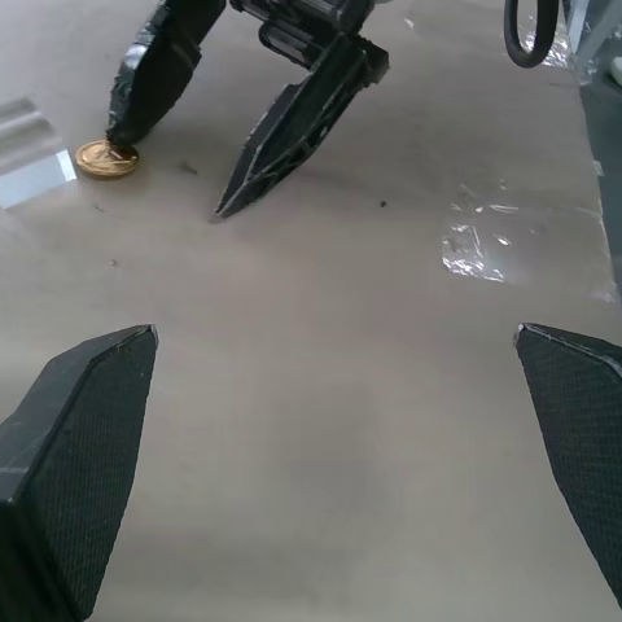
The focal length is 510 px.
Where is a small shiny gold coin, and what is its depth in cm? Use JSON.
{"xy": [104, 161], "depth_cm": 19.5}
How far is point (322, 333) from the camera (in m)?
0.167
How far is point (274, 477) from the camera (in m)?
0.139
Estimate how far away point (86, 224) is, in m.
0.179
